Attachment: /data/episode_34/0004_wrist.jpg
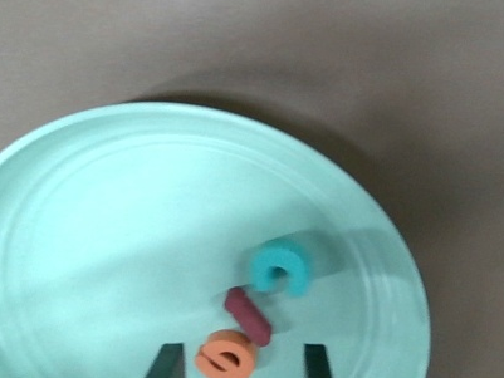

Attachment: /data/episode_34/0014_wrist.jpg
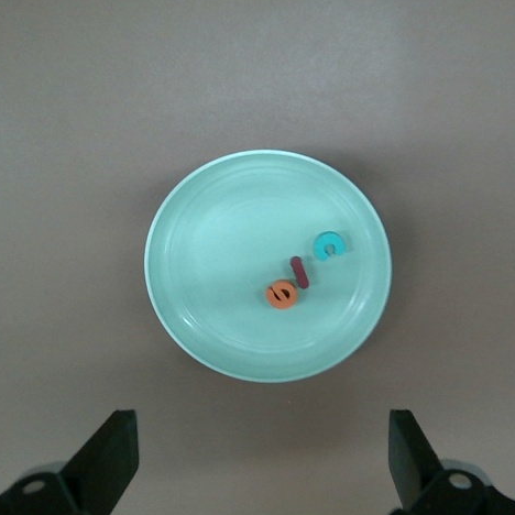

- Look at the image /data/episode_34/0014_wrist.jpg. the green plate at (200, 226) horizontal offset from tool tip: 6.4 cm to the left
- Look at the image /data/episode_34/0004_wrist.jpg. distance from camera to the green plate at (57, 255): 20.7 cm
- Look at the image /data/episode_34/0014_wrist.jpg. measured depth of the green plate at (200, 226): 34.8 cm
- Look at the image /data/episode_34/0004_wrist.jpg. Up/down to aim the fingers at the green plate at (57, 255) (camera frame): up
